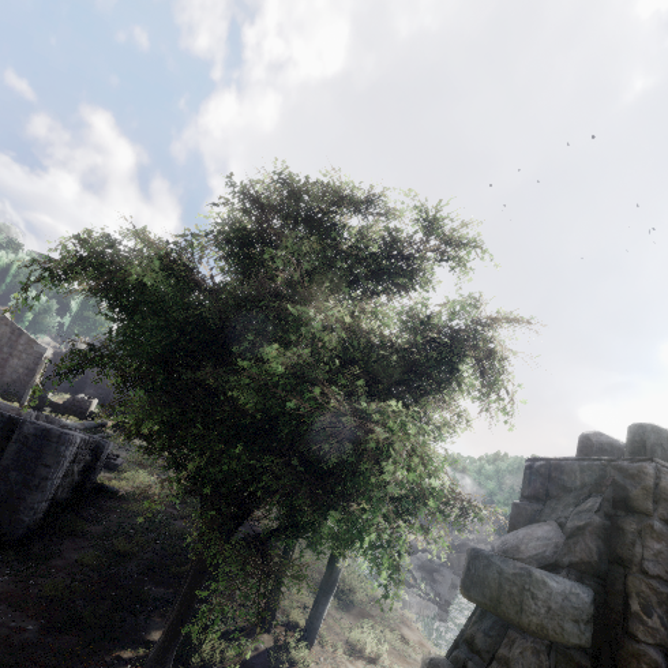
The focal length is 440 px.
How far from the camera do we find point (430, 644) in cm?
1413

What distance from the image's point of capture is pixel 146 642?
9.03 metres

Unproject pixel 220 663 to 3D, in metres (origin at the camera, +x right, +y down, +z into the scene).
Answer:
(-2.46, 7.13, 9.11)

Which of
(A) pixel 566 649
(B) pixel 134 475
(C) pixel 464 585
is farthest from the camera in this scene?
(B) pixel 134 475

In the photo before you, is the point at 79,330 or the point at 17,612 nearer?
the point at 17,612

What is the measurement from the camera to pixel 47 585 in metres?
9.61

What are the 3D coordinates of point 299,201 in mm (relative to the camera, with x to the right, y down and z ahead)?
(-664, -2504, 8381)

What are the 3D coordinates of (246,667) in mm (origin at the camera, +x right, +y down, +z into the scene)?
(-1911, 7245, 9151)

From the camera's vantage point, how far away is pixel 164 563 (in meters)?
12.2

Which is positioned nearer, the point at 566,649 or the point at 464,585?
the point at 566,649

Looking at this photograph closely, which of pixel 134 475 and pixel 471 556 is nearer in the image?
pixel 471 556

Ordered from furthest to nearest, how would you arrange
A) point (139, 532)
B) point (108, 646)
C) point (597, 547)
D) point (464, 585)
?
point (139, 532)
point (108, 646)
point (464, 585)
point (597, 547)

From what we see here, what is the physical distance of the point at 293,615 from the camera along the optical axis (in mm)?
11420

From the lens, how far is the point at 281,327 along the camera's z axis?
17.3 feet

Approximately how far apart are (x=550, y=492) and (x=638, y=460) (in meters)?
0.84

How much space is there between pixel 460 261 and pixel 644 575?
21.0ft

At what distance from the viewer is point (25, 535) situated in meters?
11.9

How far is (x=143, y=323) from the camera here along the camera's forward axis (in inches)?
276

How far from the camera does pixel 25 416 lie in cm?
2098

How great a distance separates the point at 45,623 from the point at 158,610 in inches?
95.1

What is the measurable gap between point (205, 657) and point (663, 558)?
958 cm

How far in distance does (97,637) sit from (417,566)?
4811 cm

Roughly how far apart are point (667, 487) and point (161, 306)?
6471 mm
